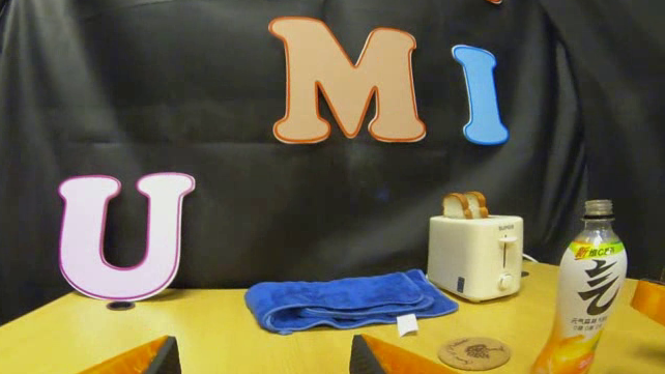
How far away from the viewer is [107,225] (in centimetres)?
58.9

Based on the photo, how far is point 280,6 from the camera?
2.220ft

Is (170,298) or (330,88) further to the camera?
(330,88)

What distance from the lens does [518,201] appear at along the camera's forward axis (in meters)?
0.87

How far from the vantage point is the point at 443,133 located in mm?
809

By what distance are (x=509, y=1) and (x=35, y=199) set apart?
1618 millimetres

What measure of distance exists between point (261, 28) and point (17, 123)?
62.5cm

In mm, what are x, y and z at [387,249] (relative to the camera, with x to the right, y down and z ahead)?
(136, 165, 770)

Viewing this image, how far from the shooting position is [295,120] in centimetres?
67.8

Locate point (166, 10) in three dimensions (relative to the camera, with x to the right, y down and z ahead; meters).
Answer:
(-0.367, -0.485, 0.610)

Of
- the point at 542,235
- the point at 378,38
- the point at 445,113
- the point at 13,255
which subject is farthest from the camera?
the point at 542,235

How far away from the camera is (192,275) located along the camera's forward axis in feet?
2.09

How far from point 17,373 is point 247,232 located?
0.54m

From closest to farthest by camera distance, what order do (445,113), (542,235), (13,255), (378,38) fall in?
1. (13,255)
2. (378,38)
3. (445,113)
4. (542,235)

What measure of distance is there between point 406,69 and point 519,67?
1.580 feet

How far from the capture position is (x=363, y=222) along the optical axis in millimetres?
759

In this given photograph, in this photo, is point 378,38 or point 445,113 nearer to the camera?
point 378,38

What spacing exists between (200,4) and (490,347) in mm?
924

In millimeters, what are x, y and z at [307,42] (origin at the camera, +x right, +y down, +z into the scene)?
(-43, -361, 671)

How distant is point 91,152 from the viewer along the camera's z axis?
58.6cm

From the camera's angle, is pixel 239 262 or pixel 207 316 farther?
pixel 239 262

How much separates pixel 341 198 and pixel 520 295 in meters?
0.46

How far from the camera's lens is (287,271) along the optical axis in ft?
2.31
